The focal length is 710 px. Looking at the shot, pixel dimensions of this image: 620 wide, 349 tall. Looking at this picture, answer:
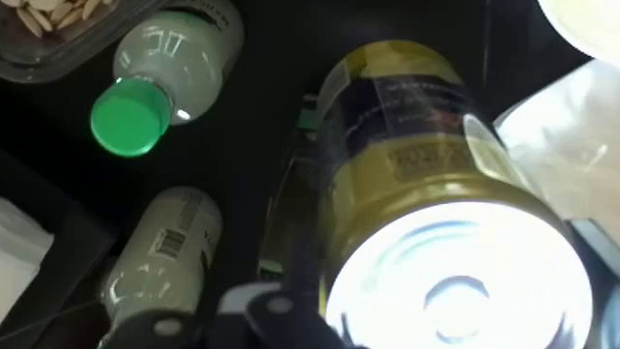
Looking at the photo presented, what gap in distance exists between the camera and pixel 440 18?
0.400 m

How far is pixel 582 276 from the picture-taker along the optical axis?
5.78 inches

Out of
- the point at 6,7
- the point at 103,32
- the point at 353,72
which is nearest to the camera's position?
the point at 353,72

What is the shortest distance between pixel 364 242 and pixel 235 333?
0.034 meters

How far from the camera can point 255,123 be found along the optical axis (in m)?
0.430

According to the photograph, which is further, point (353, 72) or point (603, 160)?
point (603, 160)

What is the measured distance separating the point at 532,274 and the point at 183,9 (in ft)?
0.785

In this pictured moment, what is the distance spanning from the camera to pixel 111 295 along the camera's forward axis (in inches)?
14.13

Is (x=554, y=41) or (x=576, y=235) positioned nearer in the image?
(x=576, y=235)

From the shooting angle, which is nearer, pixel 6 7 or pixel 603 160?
pixel 6 7

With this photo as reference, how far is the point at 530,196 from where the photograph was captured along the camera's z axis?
14.9 cm

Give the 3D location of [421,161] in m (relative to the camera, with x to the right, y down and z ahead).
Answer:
(0.025, -0.003, 0.157)

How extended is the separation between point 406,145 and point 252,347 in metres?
0.067

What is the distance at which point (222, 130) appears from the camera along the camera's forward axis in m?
0.432

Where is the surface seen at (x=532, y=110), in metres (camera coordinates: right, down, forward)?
(0.130, -0.037, 0.414)

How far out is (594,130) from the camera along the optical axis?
16.41 inches

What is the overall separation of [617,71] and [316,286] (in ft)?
1.089

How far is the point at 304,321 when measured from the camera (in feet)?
0.387

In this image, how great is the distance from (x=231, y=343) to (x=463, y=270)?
0.051 meters

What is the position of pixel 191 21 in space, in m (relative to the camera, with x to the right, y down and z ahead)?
(-0.053, -0.069, 0.321)

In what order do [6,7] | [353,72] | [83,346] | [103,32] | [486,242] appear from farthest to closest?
1. [83,346]
2. [6,7]
3. [103,32]
4. [353,72]
5. [486,242]

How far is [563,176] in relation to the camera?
429 mm

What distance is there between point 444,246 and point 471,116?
58mm
